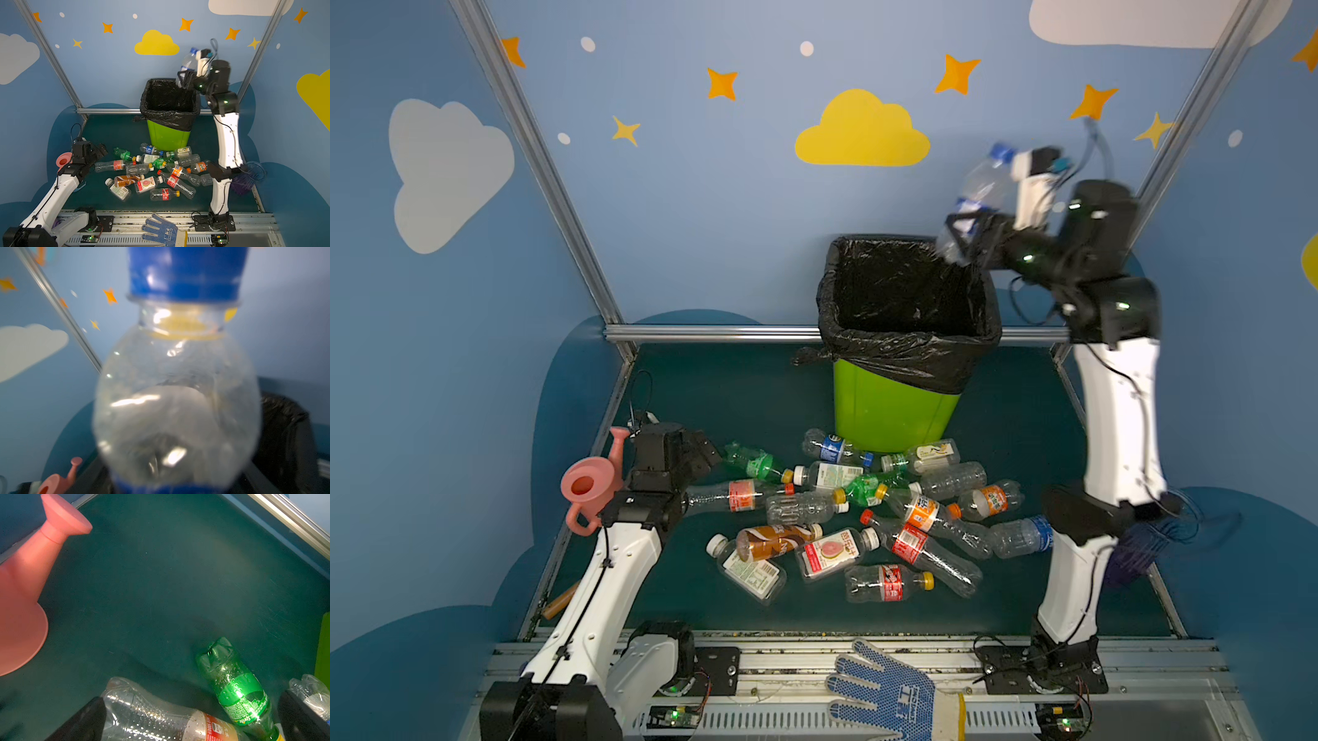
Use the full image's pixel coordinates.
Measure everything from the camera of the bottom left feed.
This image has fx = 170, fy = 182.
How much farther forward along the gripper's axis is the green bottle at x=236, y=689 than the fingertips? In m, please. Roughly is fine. 0.09
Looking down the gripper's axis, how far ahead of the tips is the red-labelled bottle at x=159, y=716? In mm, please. 61
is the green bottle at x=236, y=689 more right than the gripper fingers Yes
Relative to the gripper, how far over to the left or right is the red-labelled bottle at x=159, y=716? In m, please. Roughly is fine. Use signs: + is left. 0.03
